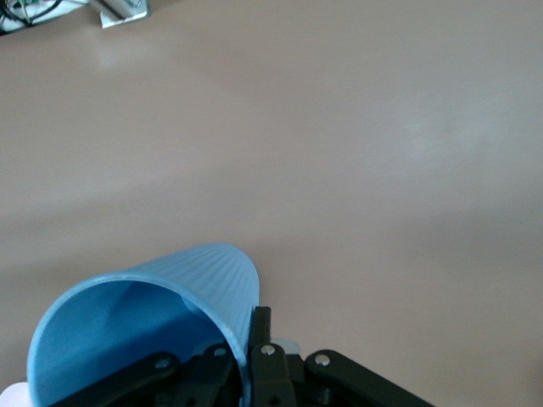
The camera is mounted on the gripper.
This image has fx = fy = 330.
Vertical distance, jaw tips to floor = 34.2 cm.
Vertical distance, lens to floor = 50.0 cm.
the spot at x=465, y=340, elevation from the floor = 0.0 cm.
